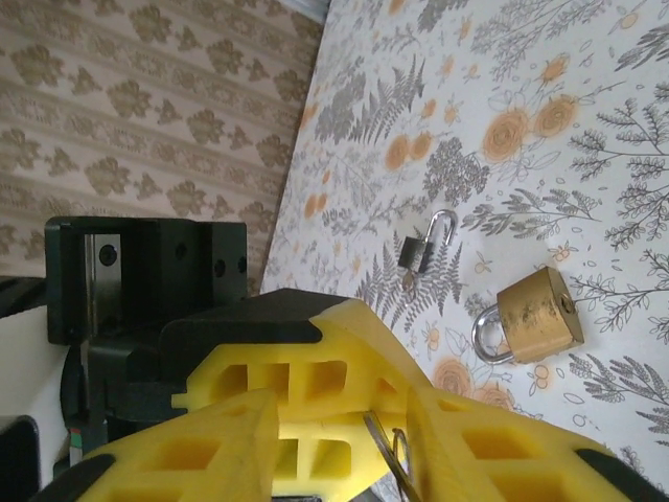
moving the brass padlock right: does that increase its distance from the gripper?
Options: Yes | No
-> Yes
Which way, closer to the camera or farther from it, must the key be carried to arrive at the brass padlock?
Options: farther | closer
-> farther
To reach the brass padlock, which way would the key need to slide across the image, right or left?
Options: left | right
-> right
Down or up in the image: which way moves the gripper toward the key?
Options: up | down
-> down
